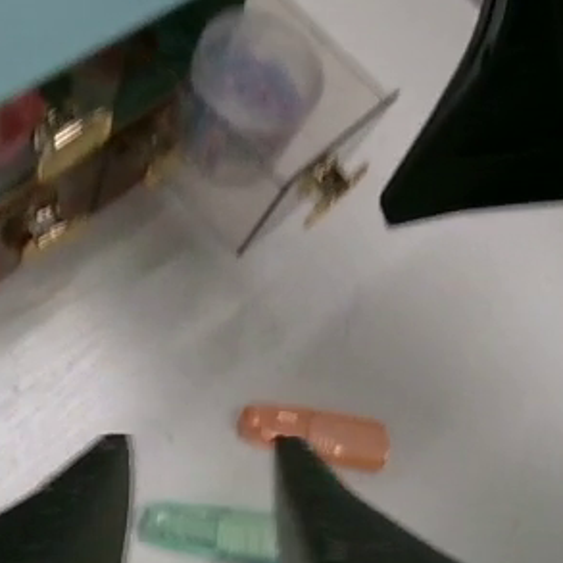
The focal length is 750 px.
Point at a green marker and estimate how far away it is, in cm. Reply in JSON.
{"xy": [212, 527], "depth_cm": 37.1}
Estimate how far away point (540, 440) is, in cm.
46.7
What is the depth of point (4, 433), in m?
0.366
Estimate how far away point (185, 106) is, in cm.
34.3
